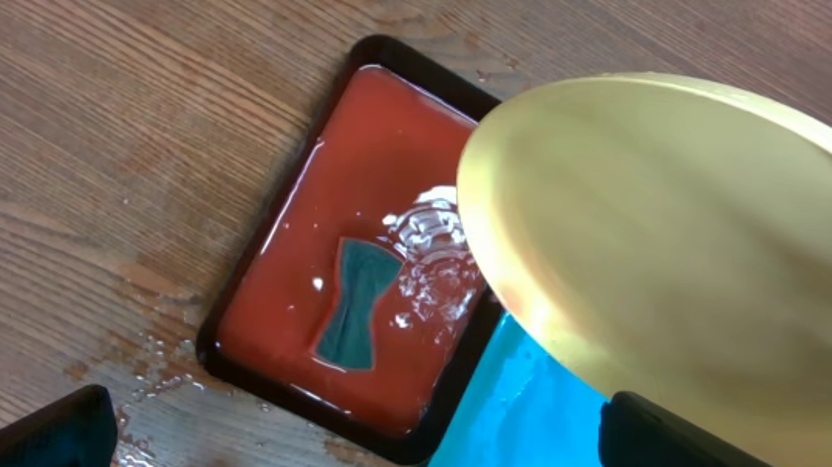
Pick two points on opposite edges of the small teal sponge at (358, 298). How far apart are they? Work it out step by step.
True span ~ 9.6 cm
Edges: (339, 365), (374, 245)
Span in pixels = sqrt((374 - 339)**2 + (365 - 245)**2) = 125 px
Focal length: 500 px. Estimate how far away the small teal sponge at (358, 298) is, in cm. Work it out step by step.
Depth = focal length * true span / span in pixels = 500 * 9.6 / 125 = 38.4 cm
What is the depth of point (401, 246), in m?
0.40
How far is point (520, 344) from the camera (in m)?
0.41
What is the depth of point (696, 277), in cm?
19.4
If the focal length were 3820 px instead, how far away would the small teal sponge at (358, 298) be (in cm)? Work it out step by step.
Depth = focal length * true span / span in pixels = 3820 * 9.6 / 125 = 293.4 cm
